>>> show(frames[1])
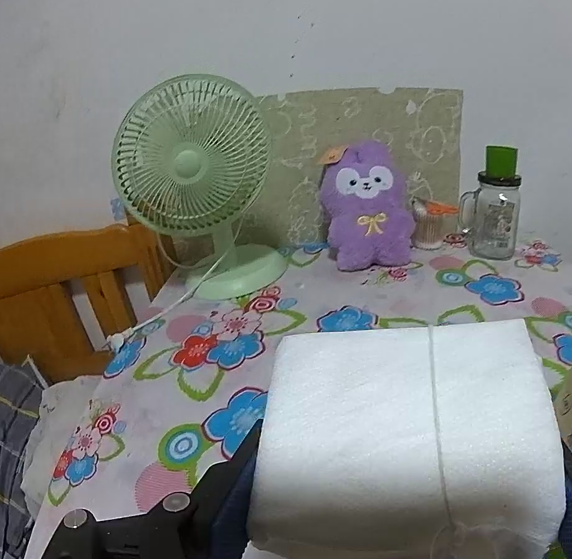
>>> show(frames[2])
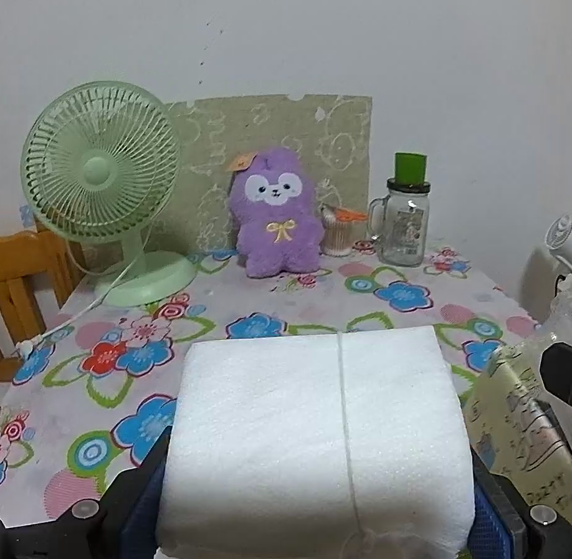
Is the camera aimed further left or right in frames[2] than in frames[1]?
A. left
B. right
B.

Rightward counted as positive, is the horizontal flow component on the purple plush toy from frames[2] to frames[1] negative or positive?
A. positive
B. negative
A.

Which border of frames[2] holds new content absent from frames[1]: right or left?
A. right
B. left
A.

